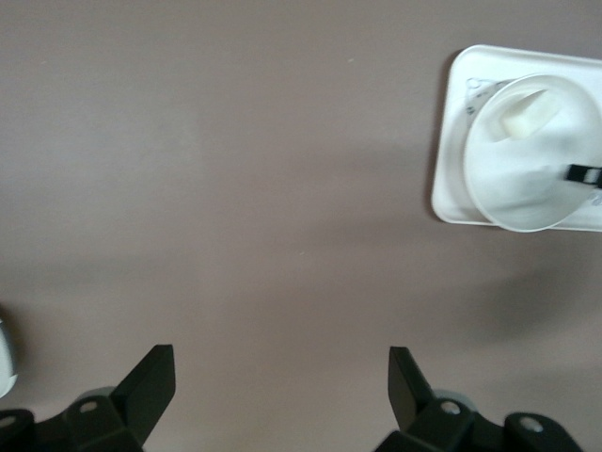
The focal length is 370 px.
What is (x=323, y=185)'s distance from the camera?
46.1cm

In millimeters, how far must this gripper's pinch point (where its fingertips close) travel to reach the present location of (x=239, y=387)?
381

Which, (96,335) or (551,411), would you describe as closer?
(96,335)

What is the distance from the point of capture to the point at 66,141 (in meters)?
0.412

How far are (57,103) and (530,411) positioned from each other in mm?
787

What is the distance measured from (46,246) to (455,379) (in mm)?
587

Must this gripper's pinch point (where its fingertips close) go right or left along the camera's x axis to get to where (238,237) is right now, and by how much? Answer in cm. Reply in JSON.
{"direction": "left", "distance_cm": 7.2}

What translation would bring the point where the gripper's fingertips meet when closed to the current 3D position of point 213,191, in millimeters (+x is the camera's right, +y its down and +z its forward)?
(-99, -109, 281)

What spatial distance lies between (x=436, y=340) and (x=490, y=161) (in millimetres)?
262

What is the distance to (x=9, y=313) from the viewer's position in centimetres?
44.2

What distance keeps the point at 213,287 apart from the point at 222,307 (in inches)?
1.17

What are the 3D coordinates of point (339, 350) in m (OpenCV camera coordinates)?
(0.049, 0.170, 0.512)

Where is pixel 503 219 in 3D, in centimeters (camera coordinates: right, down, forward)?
(26.8, -1.4, 48.7)

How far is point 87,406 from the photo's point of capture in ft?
0.340

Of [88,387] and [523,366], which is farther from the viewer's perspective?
[523,366]

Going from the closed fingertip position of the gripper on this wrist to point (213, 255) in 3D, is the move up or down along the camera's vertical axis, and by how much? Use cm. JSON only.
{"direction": "up", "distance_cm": 3.0}

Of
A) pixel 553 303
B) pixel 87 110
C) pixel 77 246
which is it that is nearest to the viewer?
pixel 87 110

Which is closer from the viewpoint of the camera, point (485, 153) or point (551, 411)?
point (485, 153)

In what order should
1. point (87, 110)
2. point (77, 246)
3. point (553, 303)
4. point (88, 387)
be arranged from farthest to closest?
point (553, 303), point (88, 387), point (77, 246), point (87, 110)

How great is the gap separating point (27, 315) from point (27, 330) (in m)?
0.020

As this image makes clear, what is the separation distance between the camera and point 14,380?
45.8cm

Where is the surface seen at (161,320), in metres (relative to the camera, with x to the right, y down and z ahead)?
(-0.184, 0.117, 0.470)

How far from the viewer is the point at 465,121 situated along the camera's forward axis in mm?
464

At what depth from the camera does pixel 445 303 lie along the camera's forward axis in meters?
0.519

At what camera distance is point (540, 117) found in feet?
1.515

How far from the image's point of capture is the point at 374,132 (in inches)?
17.95

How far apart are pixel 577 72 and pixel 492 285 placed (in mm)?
302
